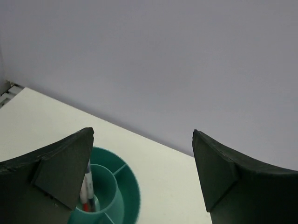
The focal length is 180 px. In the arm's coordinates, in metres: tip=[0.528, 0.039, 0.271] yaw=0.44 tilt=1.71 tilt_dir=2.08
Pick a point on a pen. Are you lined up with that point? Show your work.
Pen: at (89, 186)
Spot straight below the gripper: (95, 202)
Gap right in the image ≈ -0.015 m
Gap up in the image ≈ 0.011 m
Image right, in the arm's axes = (cos(yaw), sin(yaw)) = (cos(0.44), sin(0.44)) = (0.905, 0.426)
Image up, in the arm's axes = (-sin(yaw), cos(yaw)) = (-0.426, 0.905)
Move = gap right · image right + gap up · image up = -0.015 · (0.905, 0.426) + 0.011 · (-0.426, 0.905) = (-0.018, 0.004) m
New position = tip + move = (0.528, 0.039) + (-0.018, 0.004) = (0.510, 0.043) m
Length of the move = √((-0.018)² + 0.004²) = 0.018 m
Lined up (within 0.02 m)? 0.018 < 0.02, so yes
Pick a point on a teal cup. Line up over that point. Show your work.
Teal cup: at (133, 198)
Spot straight below the gripper: (95, 202)
Gap right in the image ≈ 0.056 m
Gap up in the image ≈ 0.021 m
Image right, in the arm's axes = (cos(yaw), sin(yaw)) = (cos(0.44), sin(0.44)) = (0.905, 0.426)
Image up, in the arm's axes = (-sin(yaw), cos(yaw)) = (-0.426, 0.905)
Move = gap right · image right + gap up · image up = 0.056 · (0.905, 0.426) + 0.021 · (-0.426, 0.905) = (0.042, 0.043) m
New position = tip + move = (0.528, 0.039) + (0.042, 0.043) = (0.570, 0.082) m
Length of the move = √(0.042² + 0.043²) = 0.060 m
Lined up to begin with (within 0.02 m)? 0.060 ≥ 0.02, so no
